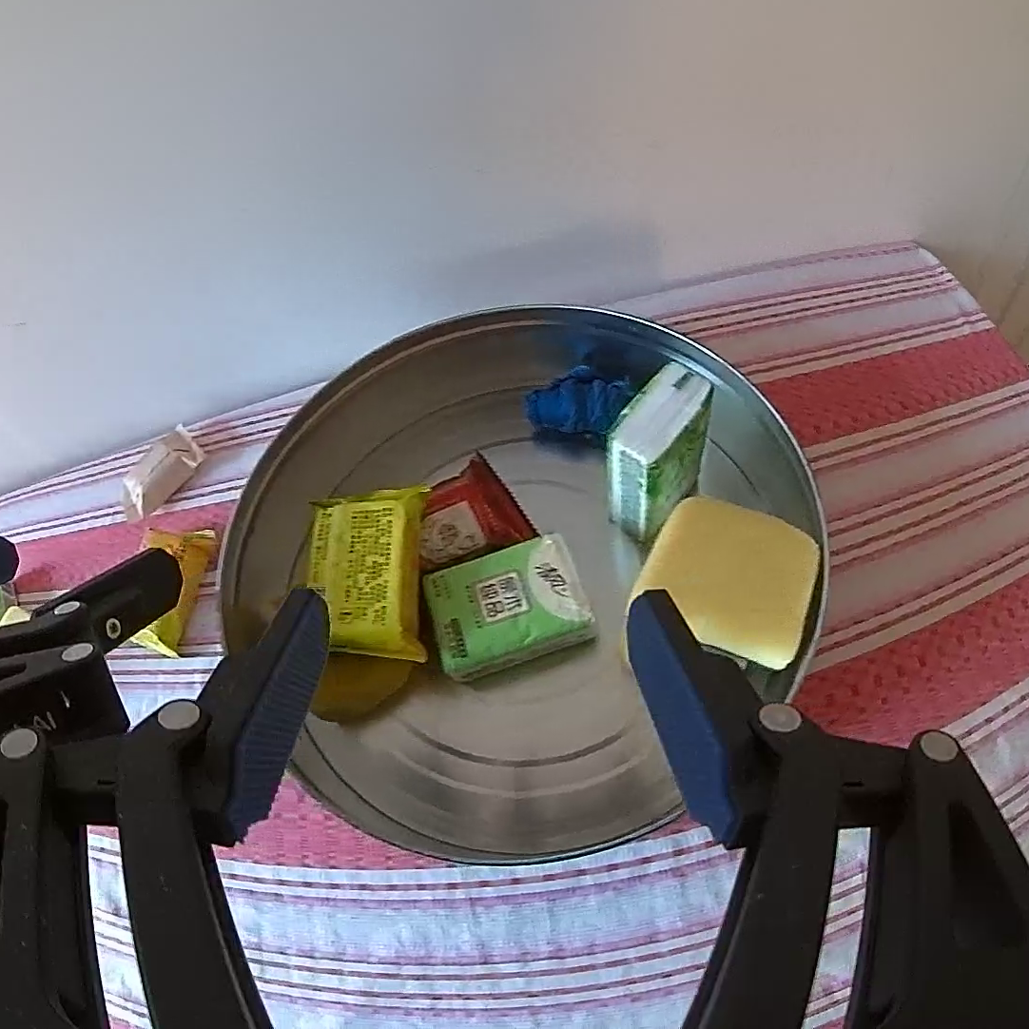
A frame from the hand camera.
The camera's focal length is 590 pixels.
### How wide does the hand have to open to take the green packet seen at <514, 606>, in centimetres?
6.2 centimetres

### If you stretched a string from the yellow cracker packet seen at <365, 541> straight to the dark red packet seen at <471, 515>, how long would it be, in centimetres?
5.0 centimetres

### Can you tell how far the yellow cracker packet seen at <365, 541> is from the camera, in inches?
9.5 inches

